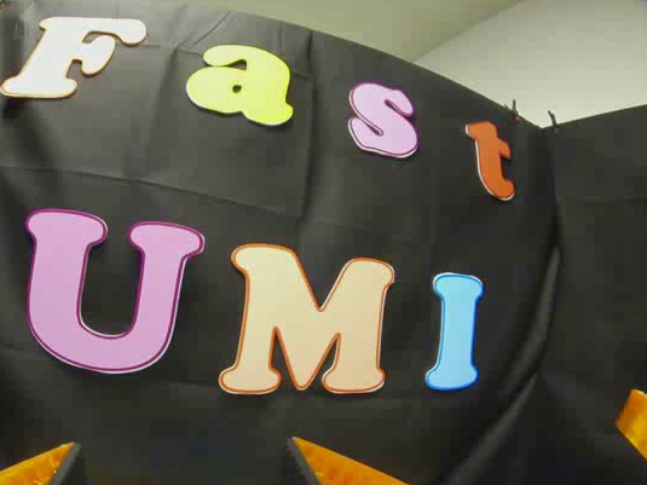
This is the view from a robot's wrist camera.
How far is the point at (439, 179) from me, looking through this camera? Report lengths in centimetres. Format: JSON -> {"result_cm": 89.6}
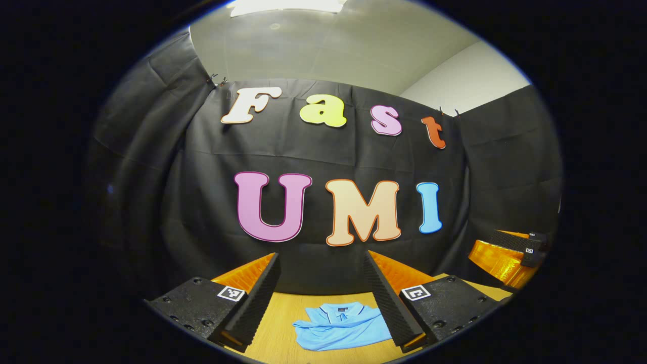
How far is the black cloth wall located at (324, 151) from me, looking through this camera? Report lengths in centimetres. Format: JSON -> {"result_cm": 68.1}
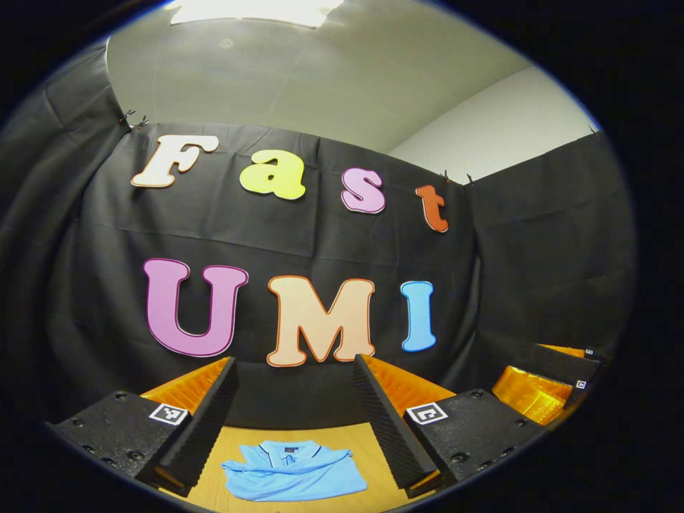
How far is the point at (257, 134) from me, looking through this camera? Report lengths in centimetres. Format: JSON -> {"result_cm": 77.1}
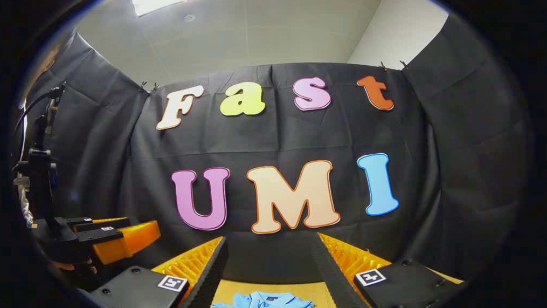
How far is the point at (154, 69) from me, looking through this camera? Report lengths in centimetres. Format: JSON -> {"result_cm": 184.6}
